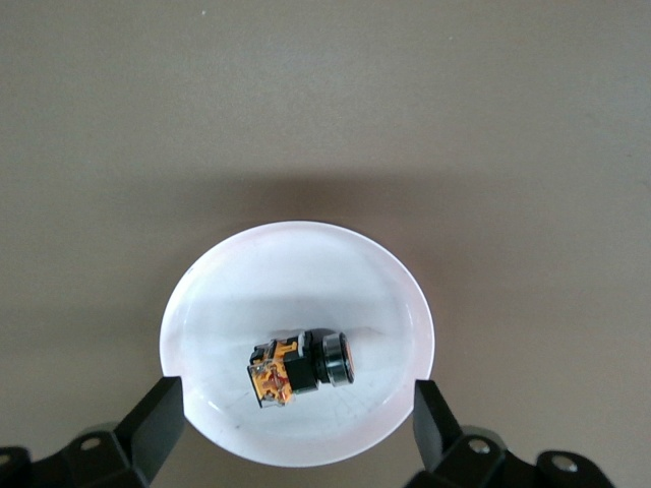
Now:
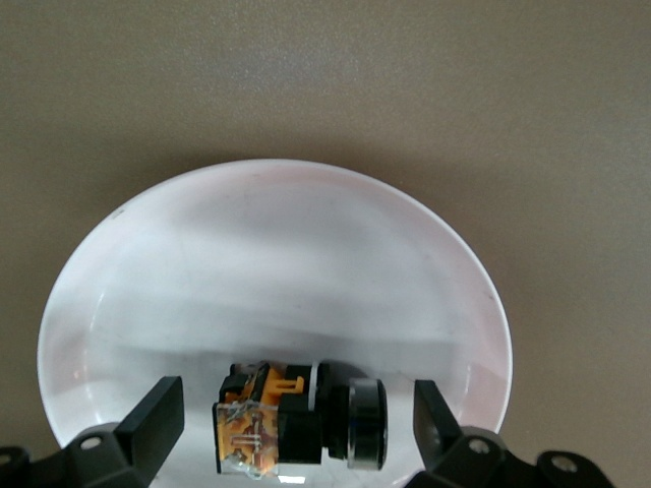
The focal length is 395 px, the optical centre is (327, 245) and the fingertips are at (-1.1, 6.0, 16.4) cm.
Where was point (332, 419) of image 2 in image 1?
[316, 360]
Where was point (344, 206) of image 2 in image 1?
[312, 239]
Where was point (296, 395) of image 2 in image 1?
[292, 352]
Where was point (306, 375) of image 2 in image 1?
[297, 340]
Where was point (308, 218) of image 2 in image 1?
[293, 249]
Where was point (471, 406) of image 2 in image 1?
[417, 337]
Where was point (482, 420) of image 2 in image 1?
[425, 345]
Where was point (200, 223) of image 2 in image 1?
[232, 265]
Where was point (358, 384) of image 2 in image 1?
[328, 338]
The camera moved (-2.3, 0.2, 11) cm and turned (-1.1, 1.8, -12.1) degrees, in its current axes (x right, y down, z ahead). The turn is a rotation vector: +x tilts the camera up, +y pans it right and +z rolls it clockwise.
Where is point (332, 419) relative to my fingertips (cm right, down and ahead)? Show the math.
In image 1: (316, 360)
Lens distortion: small
Without the rotation = (316, 360) rotated by (1.1, -1.8, 12.1) degrees = (281, 346)
Disparity in y = 346 - 419 = -73 px
Pixels from centre = 346 - 245 = 101 px
Depth = (focal length × move down - pixels from centre × move ahead) / disparity = (395 × 0.2 - 101 × 11) / (-73) = (79 - 1111) / (-73) = -1032 / (-73) = 14.1 cm
Right of the camera = (x - centre x) × depth / focal length = (332 - 327) × 14.1 / 395 = 0.2 cm
Down from the camera = (y - centre y) × depth / focal length = (419 - 245) × 14.1 / 395 = 6.2 cm
Offset = (right, down, depth) - fingertips = (0.2, 6.2, 14.1) - (-1.1, 6.0, 16.4) = (1.3, 0.2, -2.3) cm
Between the fingers? yes
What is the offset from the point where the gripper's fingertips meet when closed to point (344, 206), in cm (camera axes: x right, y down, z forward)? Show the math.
In image 1: (312, 239)
Lens distortion: small
Without the rotation = (312, 239) rotated by (1.1, -1.8, 12.1) degrees = (302, 227)
Disparity in x = 302 - 344 = -42 px
Pixels from centre = 302 - 327 = -25 px
Depth = (focal length × move right - pixels from centre × move ahead) / disparity = (395 × (-2.3) - (-25) × 11) / (-42) = (-908.5 - (-275)) / (-42) = -633.5 / (-42) = 15.1 cm
Right of the camera = (x - centre x) × depth / focal length = (344 - 327) × 15.1 / 395 = 0.6 cm
Down from the camera = (y - centre y) × depth / focal length = (206 - 245) × 15.1 / 395 = -1.5 cm
Offset = (right, down, depth) - fingertips = (0.6, -1.5, 15.1) - (-1.1, 6.0, 16.4) = (1.7, -7.5, -1.3) cm
Between the fingers? no
